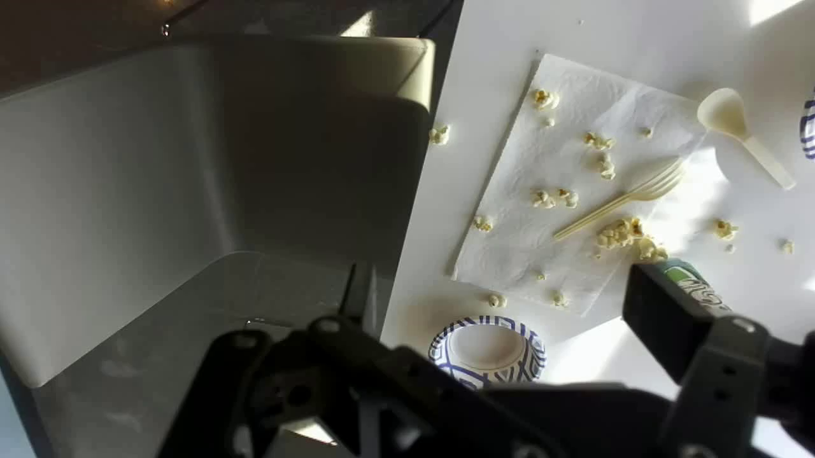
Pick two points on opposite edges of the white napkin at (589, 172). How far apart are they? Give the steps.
Actual size ≈ 27.7 cm
Endpoints: (535, 302), (629, 80)
Size in the image = √((629 - 535)² + (302 - 80)²) = 241 px
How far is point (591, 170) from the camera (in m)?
0.485
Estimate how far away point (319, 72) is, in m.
0.746
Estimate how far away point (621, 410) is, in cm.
8.9
